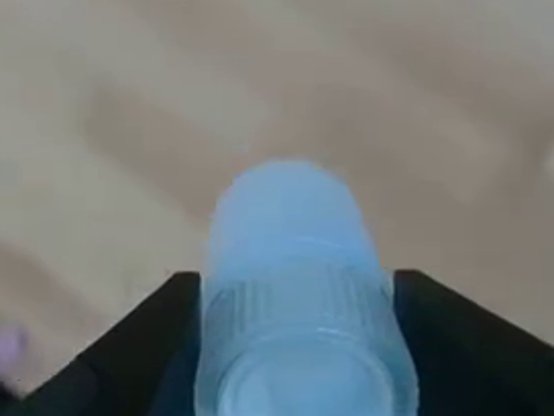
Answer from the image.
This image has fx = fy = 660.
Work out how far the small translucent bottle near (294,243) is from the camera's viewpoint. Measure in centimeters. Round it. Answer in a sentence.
The small translucent bottle near (294,243) sits about 11 centimetres away.
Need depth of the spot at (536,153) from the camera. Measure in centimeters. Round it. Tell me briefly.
Looks like 37 centimetres.
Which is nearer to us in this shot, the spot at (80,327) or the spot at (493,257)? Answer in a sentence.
Pretty sure it's the spot at (493,257).
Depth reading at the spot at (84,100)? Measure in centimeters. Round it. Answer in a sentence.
The depth is 42 centimetres.
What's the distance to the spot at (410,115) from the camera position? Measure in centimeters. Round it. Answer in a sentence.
That's 38 centimetres.
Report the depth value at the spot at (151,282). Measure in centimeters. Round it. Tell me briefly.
Close to 43 centimetres.
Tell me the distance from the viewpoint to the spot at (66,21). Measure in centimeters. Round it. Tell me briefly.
41 centimetres, roughly.
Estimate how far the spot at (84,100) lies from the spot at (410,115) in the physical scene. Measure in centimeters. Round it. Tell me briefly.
Close to 20 centimetres.
